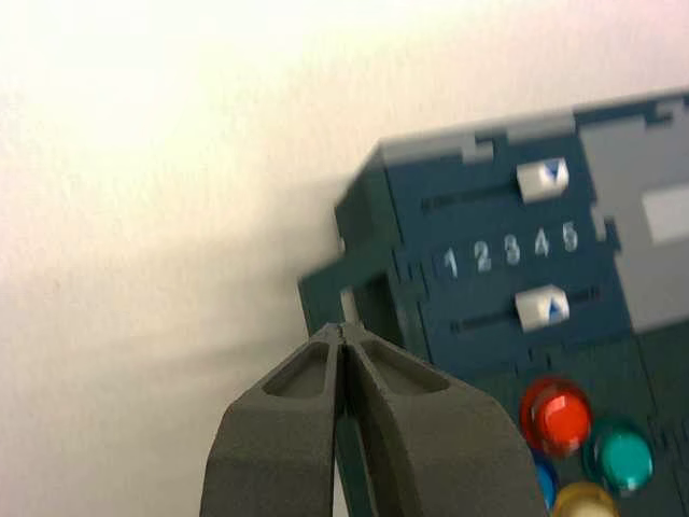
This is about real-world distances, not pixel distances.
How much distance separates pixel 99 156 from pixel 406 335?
19.9 cm

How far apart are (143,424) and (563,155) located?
10.05 inches

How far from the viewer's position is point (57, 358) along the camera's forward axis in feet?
0.79

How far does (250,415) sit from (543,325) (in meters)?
0.17

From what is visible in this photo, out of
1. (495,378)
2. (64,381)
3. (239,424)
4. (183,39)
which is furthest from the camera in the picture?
(183,39)

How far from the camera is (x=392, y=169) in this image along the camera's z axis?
210 millimetres

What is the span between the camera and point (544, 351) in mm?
213

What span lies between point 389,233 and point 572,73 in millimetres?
219

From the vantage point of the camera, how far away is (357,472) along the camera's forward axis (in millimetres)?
196

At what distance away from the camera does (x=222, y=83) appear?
278mm

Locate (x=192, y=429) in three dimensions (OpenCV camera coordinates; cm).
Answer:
(-8.4, 9.4, 25.0)

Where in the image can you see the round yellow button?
[585, 502]

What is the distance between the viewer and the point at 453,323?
207 millimetres

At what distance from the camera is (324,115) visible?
0.29m

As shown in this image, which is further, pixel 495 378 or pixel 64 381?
pixel 64 381

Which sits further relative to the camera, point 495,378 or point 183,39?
point 183,39

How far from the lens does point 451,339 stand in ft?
0.68

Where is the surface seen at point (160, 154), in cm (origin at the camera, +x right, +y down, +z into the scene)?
(-10.7, -6.1, 26.5)
